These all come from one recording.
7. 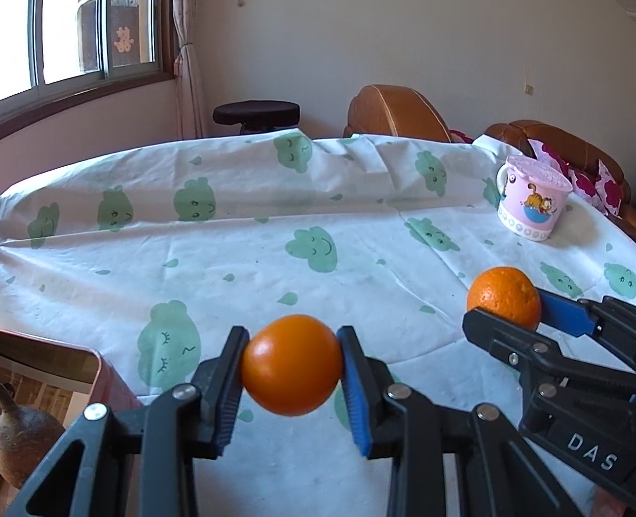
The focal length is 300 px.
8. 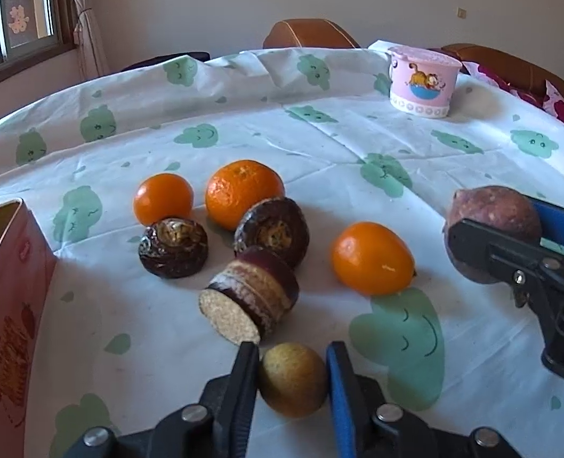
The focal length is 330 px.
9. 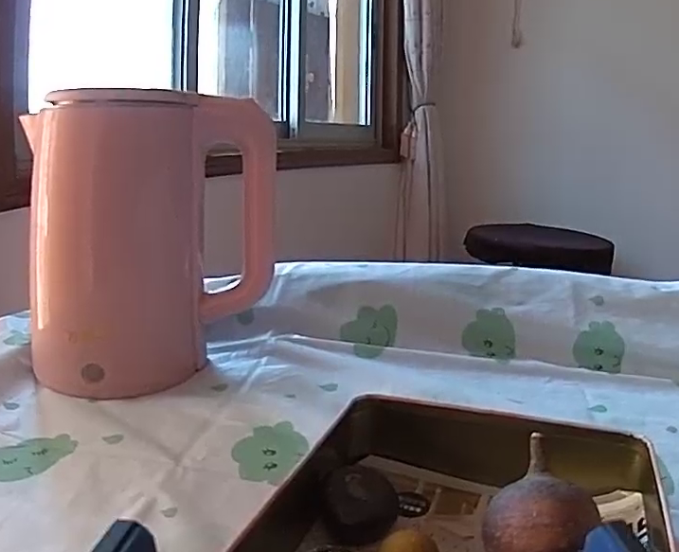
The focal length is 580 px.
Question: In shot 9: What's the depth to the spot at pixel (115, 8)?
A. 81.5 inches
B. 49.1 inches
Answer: B

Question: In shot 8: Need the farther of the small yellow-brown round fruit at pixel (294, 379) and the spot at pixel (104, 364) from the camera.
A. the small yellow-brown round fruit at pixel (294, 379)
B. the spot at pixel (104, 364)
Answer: B

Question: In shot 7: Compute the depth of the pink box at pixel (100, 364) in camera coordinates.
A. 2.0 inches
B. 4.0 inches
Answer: B

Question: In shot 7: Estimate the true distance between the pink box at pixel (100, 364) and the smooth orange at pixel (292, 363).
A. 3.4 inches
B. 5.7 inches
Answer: A

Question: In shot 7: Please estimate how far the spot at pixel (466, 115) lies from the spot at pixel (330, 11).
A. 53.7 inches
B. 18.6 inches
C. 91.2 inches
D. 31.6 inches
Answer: A

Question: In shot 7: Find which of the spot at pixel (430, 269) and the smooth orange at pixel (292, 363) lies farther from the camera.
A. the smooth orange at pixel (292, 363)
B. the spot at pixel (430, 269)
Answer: B

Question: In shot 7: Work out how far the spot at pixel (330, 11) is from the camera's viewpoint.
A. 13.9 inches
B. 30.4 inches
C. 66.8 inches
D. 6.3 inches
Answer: C

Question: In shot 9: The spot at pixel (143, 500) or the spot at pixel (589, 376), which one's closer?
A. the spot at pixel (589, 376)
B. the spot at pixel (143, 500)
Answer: B

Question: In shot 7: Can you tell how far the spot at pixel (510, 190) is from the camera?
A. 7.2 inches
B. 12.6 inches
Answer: B

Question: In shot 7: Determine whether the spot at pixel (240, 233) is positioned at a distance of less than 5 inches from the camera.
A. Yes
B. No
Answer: B

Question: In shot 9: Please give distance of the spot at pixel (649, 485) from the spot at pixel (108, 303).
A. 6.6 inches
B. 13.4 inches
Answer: B

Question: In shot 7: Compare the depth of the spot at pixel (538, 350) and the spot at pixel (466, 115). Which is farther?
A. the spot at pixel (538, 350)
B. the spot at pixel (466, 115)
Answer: B

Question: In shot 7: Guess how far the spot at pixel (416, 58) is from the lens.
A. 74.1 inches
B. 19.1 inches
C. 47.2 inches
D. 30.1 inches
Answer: A

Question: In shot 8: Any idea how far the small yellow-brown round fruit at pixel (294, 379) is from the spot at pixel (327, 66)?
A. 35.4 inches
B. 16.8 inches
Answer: B

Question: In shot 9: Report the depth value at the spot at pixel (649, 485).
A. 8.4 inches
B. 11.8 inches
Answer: A

